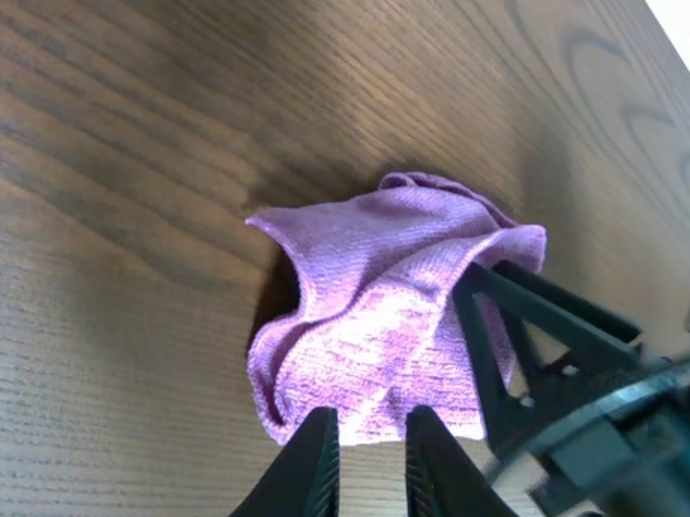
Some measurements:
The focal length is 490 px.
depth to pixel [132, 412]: 19.7cm
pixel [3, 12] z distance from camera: 16.1cm
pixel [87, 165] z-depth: 17.9cm
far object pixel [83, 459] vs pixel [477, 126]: Pixel [477, 126]
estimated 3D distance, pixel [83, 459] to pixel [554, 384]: 18.6cm
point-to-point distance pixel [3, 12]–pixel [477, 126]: 23.9cm
